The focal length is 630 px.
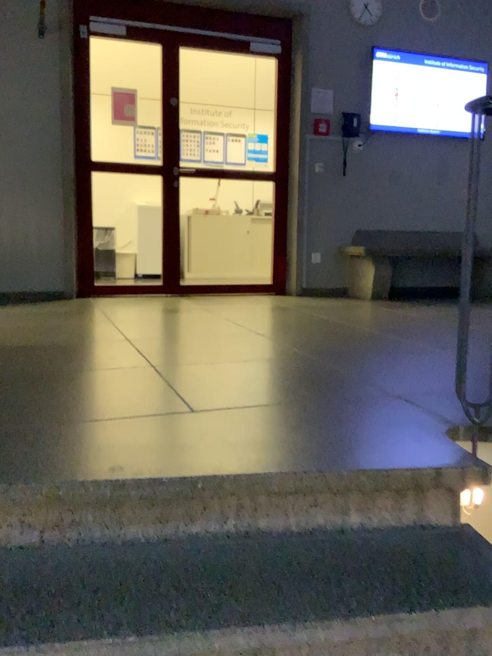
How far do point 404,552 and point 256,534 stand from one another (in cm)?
34

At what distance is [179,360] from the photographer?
275cm

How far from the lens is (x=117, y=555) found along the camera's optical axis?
143 cm

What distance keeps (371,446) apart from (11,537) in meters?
0.90

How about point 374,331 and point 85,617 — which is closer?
point 85,617

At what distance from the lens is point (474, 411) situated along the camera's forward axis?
5.49 feet

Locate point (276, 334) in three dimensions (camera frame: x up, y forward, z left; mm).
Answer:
(-35, 3518, -172)

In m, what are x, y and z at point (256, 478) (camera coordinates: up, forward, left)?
(-0.35, 1.50, -0.02)

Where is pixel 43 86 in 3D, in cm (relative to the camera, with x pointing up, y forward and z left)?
(181, 471, 151)

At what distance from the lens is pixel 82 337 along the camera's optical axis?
3.35m

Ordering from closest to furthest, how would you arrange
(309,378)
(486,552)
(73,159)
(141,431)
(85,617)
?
1. (85,617)
2. (486,552)
3. (141,431)
4. (309,378)
5. (73,159)

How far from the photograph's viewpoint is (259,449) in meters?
1.65

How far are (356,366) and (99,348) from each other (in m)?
1.21

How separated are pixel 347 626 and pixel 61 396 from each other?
1.27 meters

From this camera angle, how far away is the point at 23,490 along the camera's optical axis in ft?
4.72

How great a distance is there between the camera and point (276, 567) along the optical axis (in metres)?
1.41

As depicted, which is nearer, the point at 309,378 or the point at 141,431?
the point at 141,431

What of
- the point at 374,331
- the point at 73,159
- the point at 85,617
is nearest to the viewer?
the point at 85,617

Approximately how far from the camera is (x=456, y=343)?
193 cm

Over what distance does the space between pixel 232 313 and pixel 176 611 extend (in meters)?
3.31

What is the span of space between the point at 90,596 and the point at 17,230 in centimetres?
402

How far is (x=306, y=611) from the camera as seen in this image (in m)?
1.25

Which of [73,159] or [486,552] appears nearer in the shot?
[486,552]
